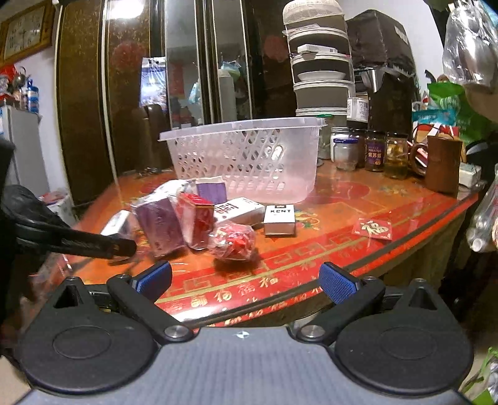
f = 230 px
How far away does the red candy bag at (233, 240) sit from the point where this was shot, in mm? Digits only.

205

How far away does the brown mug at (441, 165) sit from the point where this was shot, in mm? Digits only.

328

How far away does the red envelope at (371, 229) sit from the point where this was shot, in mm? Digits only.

260

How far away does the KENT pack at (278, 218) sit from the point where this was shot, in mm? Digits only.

271

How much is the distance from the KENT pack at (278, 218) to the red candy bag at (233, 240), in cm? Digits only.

8.4

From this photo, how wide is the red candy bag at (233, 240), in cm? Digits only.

4.3

